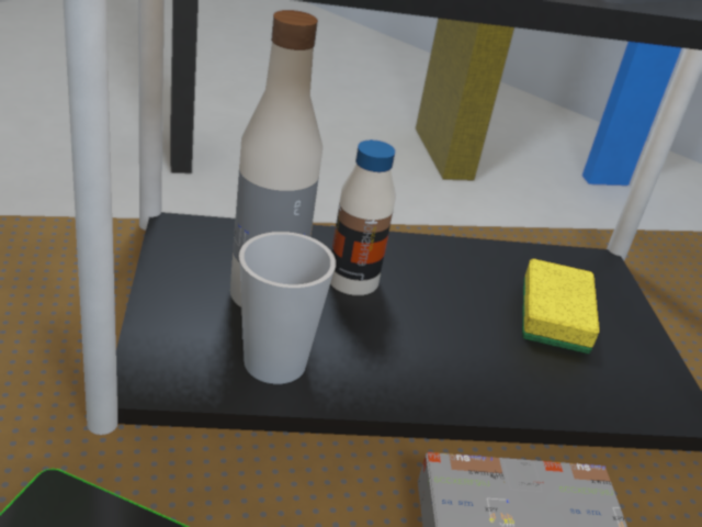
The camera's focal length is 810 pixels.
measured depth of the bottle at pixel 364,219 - 644 mm
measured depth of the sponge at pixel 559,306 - 673 mm
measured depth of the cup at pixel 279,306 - 536 mm
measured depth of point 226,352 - 605 mm
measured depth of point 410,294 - 699 mm
